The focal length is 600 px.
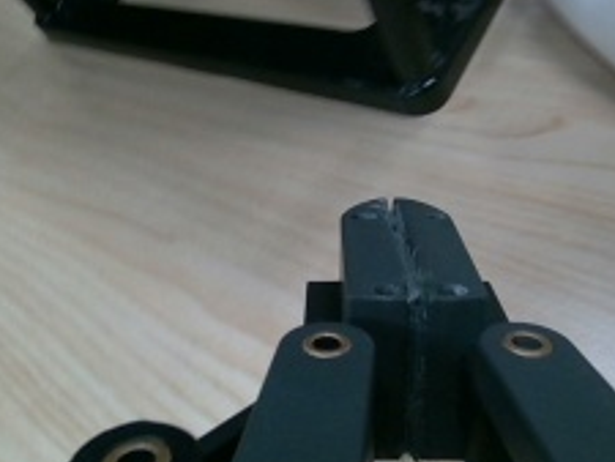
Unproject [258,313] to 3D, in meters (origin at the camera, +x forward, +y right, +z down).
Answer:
(0.209, -0.017, 0.028)

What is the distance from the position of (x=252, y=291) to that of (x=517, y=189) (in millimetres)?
98

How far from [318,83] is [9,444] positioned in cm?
18.0

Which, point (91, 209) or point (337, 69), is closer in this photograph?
point (337, 69)

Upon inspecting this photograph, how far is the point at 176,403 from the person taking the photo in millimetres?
204

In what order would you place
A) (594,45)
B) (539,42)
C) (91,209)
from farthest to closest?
1. (91,209)
2. (539,42)
3. (594,45)

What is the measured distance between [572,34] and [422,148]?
73mm

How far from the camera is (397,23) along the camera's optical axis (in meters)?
0.197

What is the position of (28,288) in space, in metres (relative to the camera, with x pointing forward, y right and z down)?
(0.261, -0.119, 0.024)

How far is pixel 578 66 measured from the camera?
20.8 cm

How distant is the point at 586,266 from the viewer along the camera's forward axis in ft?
0.563

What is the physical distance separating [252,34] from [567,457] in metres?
0.252

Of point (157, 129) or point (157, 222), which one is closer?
point (157, 222)

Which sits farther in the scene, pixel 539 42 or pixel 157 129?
pixel 157 129

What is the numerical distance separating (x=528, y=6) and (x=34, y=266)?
23.6 centimetres

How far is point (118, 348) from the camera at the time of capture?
225 millimetres

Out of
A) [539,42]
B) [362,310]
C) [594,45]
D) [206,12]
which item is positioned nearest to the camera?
[362,310]

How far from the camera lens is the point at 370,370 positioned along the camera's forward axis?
0.224 ft

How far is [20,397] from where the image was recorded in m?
0.232

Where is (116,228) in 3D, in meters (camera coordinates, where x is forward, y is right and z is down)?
(0.259, -0.081, -0.001)

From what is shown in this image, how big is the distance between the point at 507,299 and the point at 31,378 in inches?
7.06

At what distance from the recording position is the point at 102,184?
0.278 meters

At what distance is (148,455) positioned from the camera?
0.059 m
